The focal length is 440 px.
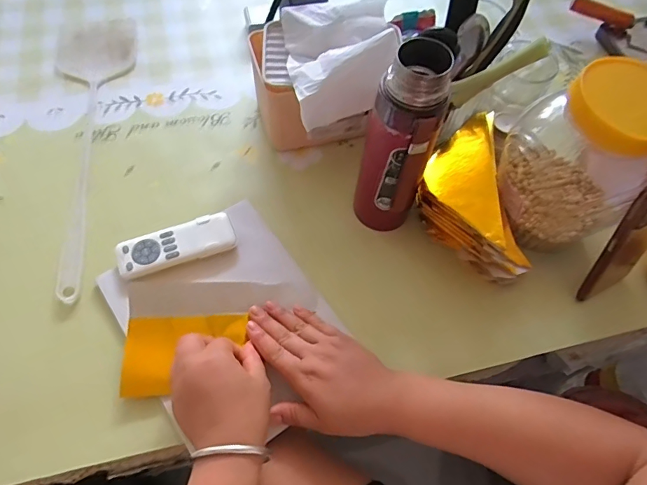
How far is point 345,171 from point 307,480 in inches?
13.89

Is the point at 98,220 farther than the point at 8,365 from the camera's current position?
Yes

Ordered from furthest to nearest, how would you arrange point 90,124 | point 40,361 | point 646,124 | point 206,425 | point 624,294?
point 90,124 > point 624,294 > point 40,361 > point 646,124 > point 206,425

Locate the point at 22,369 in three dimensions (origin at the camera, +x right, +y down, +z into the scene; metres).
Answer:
(-0.295, 0.125, 0.429)

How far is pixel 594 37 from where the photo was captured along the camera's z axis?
2.325ft

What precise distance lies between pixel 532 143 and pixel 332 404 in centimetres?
31.1

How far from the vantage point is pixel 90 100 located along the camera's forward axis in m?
0.61

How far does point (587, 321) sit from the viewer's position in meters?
0.49

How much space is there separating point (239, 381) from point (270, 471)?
0.09m

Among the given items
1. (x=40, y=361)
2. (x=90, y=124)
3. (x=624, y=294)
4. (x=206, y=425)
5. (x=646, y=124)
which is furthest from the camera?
(x=90, y=124)

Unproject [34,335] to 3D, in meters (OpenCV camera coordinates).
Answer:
(-0.295, 0.095, 0.448)

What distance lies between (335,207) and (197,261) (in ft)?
0.57

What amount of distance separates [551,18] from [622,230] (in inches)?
19.35

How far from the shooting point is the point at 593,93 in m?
0.38

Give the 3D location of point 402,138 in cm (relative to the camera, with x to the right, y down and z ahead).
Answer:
(7.0, -9.2, 39.5)

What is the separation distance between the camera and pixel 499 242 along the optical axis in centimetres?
43.3

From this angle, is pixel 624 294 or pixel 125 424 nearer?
pixel 125 424

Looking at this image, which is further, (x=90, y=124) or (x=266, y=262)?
(x=90, y=124)

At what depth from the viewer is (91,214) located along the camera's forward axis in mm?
518

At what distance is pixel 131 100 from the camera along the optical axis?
618mm

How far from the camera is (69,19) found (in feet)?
2.27

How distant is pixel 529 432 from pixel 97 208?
1.653 ft

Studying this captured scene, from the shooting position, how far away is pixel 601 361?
33.97 inches
